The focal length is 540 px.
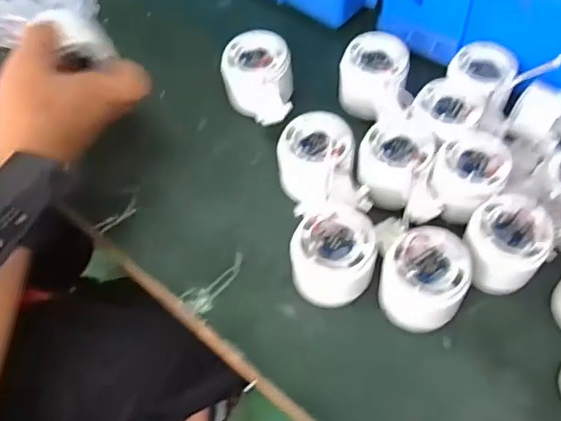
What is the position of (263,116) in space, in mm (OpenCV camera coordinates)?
(-14, -83, 477)

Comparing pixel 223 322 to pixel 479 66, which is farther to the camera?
pixel 479 66

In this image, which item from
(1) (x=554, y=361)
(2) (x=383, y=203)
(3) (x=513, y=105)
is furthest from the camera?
(3) (x=513, y=105)

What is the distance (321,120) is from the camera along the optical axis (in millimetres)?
436

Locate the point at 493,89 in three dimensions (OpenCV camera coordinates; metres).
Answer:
(0.186, -0.106, 0.452)

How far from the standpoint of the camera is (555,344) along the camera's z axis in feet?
1.224

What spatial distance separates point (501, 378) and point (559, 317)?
0.063 m

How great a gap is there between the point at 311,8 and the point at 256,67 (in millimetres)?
122

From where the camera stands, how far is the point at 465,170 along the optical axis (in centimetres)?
40.5

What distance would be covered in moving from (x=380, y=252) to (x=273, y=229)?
0.318 feet

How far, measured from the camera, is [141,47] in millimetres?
573

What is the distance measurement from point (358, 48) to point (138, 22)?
264 millimetres

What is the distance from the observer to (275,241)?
43.7 cm

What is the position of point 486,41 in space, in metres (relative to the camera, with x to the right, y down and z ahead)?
(0.189, -0.155, 0.473)

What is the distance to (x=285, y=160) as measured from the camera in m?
0.430

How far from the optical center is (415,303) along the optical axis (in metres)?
0.362

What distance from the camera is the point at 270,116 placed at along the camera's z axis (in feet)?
1.562

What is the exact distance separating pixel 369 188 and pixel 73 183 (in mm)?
256

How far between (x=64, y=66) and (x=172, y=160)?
4.41 inches

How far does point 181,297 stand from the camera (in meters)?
0.413

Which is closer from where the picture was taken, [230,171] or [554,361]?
[554,361]

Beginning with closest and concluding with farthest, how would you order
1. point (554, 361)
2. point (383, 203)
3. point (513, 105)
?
1. point (554, 361)
2. point (383, 203)
3. point (513, 105)

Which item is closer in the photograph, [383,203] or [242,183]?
[383,203]
